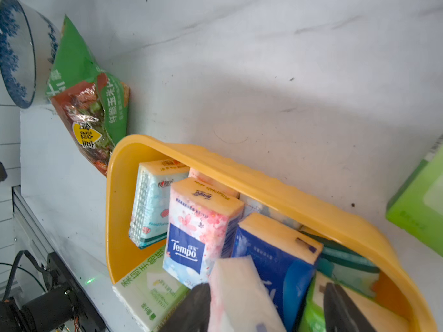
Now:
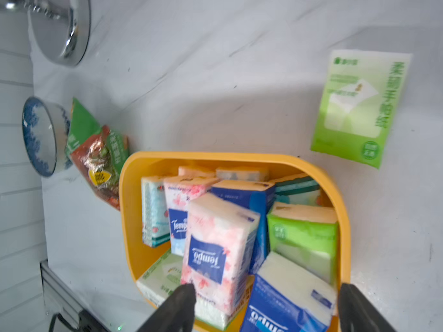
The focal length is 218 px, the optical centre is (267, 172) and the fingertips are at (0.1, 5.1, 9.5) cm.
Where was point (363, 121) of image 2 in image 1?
out of view
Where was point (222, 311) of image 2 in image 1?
out of view
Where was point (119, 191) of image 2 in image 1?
[109, 168]
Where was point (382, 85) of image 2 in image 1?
out of view
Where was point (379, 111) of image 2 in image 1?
out of view
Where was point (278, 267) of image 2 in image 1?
out of view
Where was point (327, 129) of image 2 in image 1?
[426, 206]
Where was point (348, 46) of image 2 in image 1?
out of view
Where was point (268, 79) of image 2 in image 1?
[345, 88]
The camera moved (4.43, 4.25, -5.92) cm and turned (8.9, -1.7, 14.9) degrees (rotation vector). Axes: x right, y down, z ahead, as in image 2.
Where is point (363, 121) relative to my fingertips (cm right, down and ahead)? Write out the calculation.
Same point in image 1: out of view, so can't triangulate
Depth ≈ 15.6 cm
Right of the camera ≈ 6.9 cm
Down from the camera ≈ -3.4 cm
Offset = (right, down, depth) − fingertips = (6.9, -3.4, 15.6) − (0.1, 5.1, 9.5) = (6.8, -8.5, 6.1) cm
Between the fingers? no
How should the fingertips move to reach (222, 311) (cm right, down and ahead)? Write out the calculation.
Same point in image 1: out of view, so can't triangulate
Depth ≈ 16.5 cm
Right of the camera ≈ -3.4 cm
Down from the camera ≈ 9.8 cm
Offset = (right, down, depth) − fingertips = (-3.4, 9.8, 16.5) − (0.1, 5.1, 9.5) = (-3.5, 4.7, 7.0) cm
Between the fingers? no
